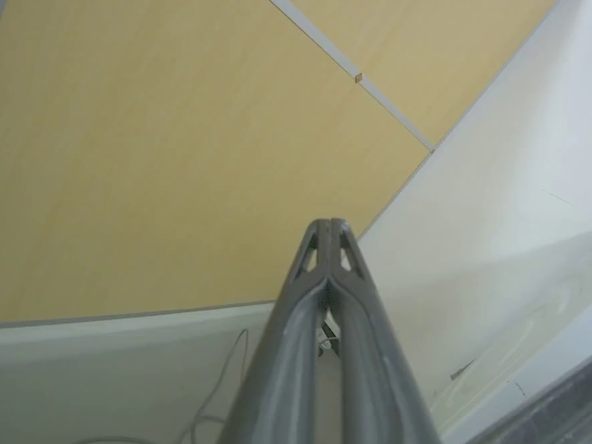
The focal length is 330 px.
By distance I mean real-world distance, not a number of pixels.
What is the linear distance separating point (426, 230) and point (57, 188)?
0.928 meters

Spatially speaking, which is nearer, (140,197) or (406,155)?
(140,197)

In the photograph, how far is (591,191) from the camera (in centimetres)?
74.5

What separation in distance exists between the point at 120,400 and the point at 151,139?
53.0 cm

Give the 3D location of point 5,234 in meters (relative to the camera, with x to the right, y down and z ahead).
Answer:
(-0.428, 0.017, 0.516)

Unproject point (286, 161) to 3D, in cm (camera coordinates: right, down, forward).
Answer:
(-2.1, -12.6, 68.4)

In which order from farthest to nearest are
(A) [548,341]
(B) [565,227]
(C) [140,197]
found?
(B) [565,227], (C) [140,197], (A) [548,341]

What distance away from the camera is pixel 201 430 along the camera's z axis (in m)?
0.733

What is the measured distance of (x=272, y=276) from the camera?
0.981 metres

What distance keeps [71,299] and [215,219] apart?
1.013 feet

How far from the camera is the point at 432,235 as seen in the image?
39.83 inches

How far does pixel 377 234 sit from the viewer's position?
44.49 inches

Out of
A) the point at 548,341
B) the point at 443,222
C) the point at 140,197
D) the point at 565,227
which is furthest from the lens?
the point at 443,222

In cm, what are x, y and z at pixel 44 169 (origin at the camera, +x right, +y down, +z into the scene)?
(-34.8, -7.3, 48.0)

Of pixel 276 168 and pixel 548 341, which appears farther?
pixel 276 168

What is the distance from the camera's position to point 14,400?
0.600 m

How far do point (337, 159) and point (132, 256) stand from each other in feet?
1.552

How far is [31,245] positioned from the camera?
550 millimetres

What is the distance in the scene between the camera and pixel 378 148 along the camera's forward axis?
82.1cm

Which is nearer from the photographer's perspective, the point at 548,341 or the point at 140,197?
the point at 548,341

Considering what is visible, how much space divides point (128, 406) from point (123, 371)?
78mm

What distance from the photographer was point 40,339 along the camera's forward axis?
70.0 cm

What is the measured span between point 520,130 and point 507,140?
4.4 centimetres
